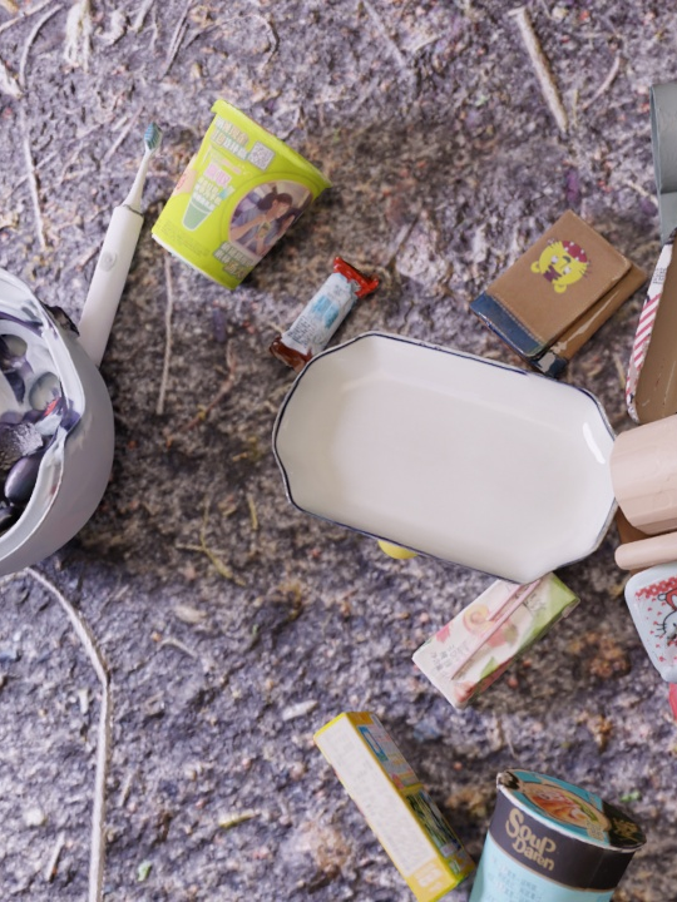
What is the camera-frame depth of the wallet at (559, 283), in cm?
90.5
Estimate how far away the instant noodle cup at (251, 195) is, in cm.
93.2
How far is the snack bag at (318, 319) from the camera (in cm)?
93.7
